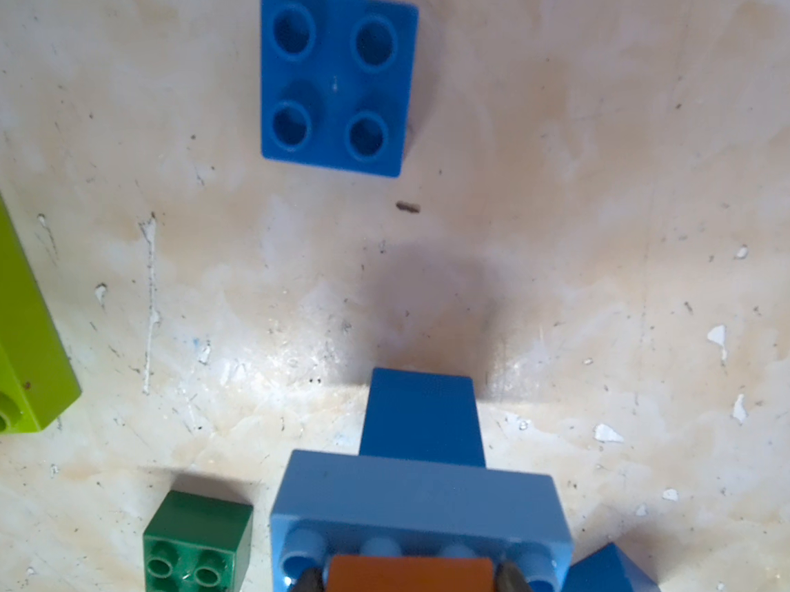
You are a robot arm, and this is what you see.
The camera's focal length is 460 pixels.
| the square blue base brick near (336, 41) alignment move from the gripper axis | left by 0.6 inches, then up by 3.7 inches |
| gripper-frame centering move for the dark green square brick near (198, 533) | left by 2.9 inches, then down by 1.7 inches |
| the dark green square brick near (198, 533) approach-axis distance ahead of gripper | 2.0 inches |
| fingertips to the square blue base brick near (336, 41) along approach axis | 1.8 inches |
